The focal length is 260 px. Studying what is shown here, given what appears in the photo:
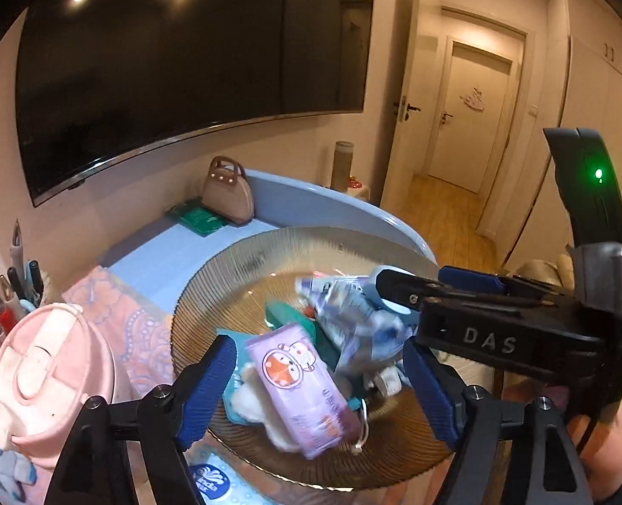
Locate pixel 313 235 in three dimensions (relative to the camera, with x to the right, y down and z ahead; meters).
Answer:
(0.003, -0.021, 0.334)

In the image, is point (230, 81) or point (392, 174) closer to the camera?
point (230, 81)

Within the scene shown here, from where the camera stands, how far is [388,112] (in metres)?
1.489

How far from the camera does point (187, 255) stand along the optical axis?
370mm

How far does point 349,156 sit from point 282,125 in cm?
34.4

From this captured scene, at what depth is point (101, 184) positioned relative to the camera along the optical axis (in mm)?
312

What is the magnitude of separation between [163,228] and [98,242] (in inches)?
5.11

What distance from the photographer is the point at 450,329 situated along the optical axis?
3.47 inches

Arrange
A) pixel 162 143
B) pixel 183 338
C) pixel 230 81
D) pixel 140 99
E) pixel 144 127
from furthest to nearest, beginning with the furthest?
pixel 230 81 → pixel 162 143 → pixel 144 127 → pixel 140 99 → pixel 183 338

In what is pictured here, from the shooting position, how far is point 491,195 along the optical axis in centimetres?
207.1

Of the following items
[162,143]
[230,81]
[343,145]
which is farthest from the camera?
[343,145]

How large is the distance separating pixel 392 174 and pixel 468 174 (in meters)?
2.326

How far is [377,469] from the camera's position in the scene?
0.126 metres

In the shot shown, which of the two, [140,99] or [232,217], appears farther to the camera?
[232,217]

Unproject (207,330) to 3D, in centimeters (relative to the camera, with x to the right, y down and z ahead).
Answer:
(-9.6, 7.1, 22.1)

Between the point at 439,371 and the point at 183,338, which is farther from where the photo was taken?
the point at 183,338

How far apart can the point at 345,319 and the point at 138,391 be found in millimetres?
206

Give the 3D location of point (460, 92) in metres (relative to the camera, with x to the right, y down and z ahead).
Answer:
(1.991, -2.216, 2.623)

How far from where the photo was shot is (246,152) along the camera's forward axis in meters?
0.609

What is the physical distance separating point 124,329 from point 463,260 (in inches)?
85.47

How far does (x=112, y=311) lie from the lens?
0.816ft

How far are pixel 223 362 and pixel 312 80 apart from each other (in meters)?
0.632

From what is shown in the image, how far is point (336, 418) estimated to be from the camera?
0.147 m
